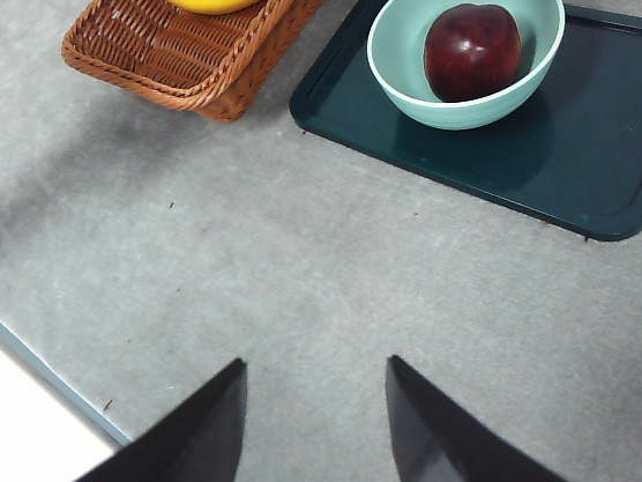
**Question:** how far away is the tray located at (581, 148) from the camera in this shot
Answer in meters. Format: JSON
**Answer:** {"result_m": 0.335}

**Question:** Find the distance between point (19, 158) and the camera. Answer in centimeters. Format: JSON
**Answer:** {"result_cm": 50.3}

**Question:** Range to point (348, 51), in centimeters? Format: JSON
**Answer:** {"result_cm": 43.3}

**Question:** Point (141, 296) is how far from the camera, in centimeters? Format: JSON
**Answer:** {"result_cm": 39.0}

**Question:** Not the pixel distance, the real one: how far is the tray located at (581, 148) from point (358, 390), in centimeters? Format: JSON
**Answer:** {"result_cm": 20.7}

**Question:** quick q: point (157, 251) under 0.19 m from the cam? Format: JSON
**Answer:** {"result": false}

